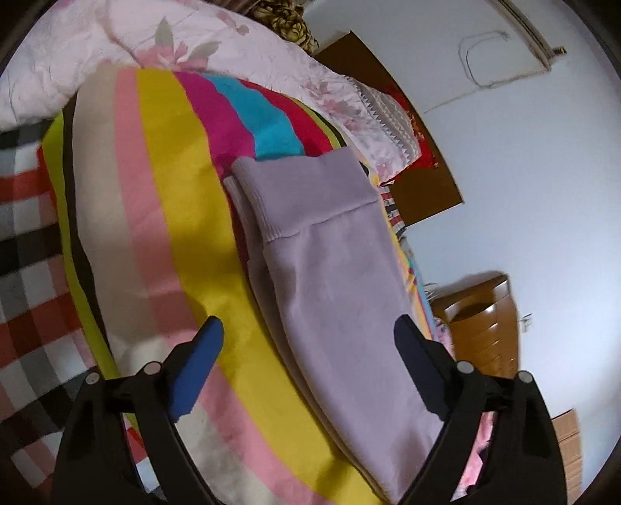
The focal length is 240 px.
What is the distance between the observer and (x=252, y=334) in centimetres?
13.8

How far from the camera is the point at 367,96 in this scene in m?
1.07

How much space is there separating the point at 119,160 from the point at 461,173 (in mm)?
1728

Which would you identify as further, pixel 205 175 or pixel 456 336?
pixel 456 336

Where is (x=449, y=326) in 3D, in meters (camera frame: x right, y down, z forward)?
(1.022, 0.510, 1.466)

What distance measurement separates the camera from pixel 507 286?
1.28 meters

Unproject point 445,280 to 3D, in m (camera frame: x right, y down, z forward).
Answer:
(1.026, 0.184, 1.579)

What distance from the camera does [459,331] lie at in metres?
1.44

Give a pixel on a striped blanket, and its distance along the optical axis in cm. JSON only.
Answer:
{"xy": [167, 218], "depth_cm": 11.6}

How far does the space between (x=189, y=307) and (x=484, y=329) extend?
6.322ft

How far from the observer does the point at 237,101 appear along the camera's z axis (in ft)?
0.62

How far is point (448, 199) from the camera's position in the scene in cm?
137.4

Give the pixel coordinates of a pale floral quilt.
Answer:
[117, 43]

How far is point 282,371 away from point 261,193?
0.385 ft

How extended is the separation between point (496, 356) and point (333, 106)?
2.12 m

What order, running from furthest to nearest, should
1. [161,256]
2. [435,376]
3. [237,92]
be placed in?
1. [237,92]
2. [161,256]
3. [435,376]

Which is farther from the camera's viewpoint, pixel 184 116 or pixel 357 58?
pixel 357 58

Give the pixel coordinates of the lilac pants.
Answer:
(338, 280)

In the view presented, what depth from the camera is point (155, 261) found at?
0.11 metres

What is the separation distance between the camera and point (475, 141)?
1.18m

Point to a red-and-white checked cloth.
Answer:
(23,241)
